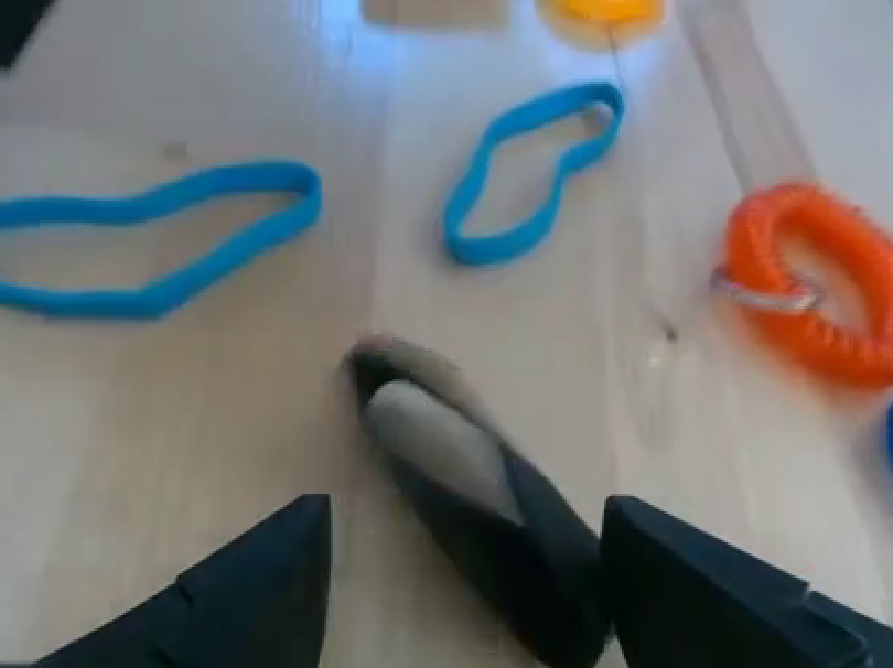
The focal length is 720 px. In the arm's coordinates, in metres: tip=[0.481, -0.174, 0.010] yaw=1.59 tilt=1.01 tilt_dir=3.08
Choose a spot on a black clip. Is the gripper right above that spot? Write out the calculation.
Black clip: pixel (472, 497)
Spot straight below the gripper: (464, 528)
Gap right in the picture ~ 0.000 m
Gap up in the picture ~ 0.002 m
Picture right, in the arm's axes = (cos(yaw), sin(yaw)) = (cos(1.59), sin(1.59)) = (-0.019, 1.000)
Picture up, in the arm's axes = (-sin(yaw), cos(yaw)) = (-1.000, -0.019)
Move = gap right * picture right + gap up * picture up = 0.000 * (-0.019, 1.000) + 0.002 * (-1.000, -0.019) = (-0.002, 0.000) m
Goal = tip + move = (0.481, -0.174) + (-0.002, 0.000) = (0.479, -0.174) m
Distance to move = sqrt((-0.002)**2 + 0.000**2) = 0.002 m
Lined up (within 0.02 m)? 0.002 < 0.02, so yes
